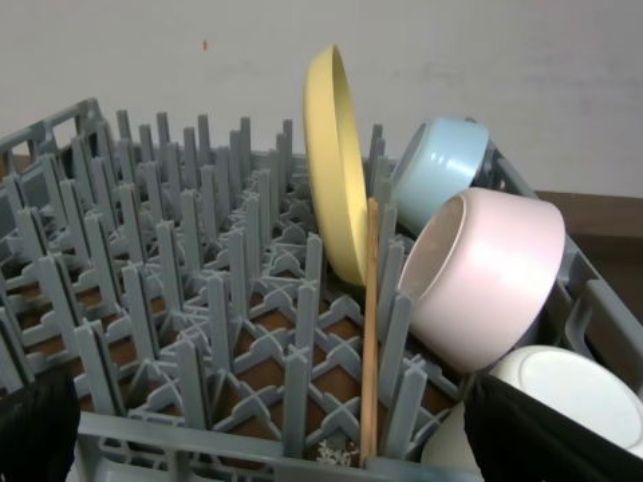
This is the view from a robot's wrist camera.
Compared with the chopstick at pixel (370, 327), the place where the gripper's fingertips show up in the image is lower.
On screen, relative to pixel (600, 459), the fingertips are higher.
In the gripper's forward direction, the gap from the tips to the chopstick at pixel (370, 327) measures 15.8 centimetres.
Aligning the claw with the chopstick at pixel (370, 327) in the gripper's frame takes 6.3 centimetres to the right and 10.1 centimetres down.
